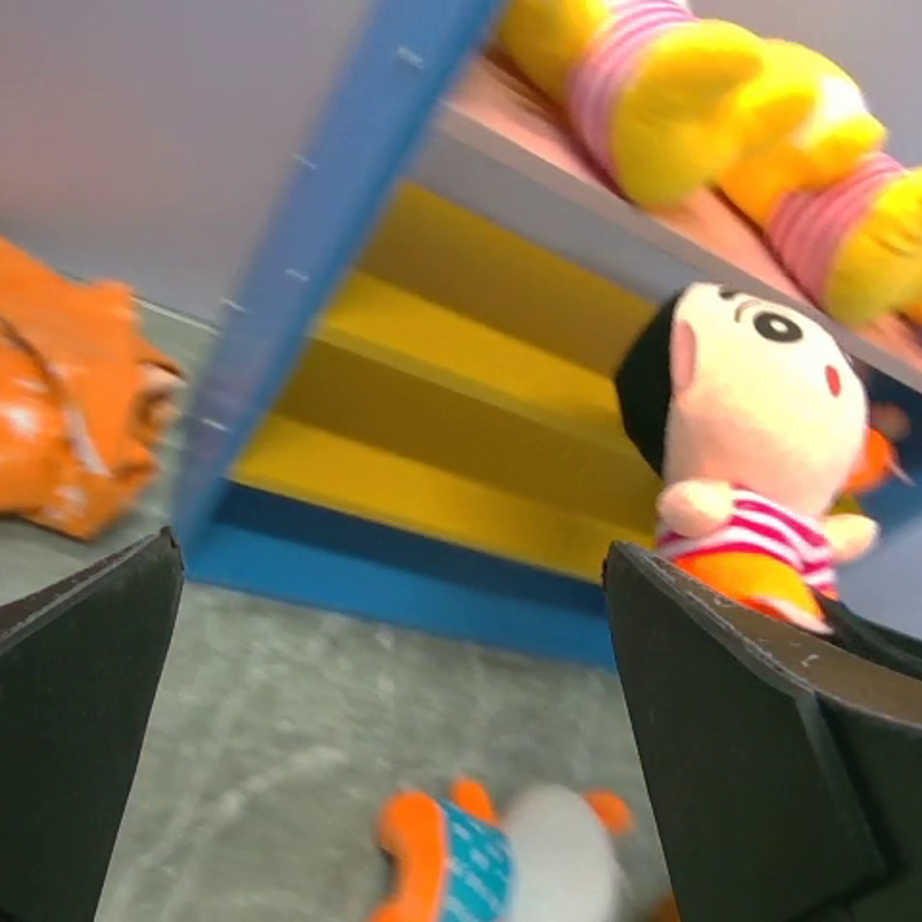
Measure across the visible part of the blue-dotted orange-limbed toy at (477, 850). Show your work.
Real size ≈ 16.2 cm
Endpoints: (385, 850), (613, 850)
Apparent size = 613 − 385 = 228 px
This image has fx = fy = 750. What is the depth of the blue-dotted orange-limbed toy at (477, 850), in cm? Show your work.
Distance from the camera = focal length × real size / apparent size = 750 × 16.2 / 228 = 53.3 cm
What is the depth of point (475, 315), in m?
0.48
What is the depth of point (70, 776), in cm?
10.3
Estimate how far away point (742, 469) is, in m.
0.31
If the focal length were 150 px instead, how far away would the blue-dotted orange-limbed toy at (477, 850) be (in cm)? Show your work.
Distance from the camera = focal length × real size / apparent size = 150 × 16.2 / 228 = 10.7 cm
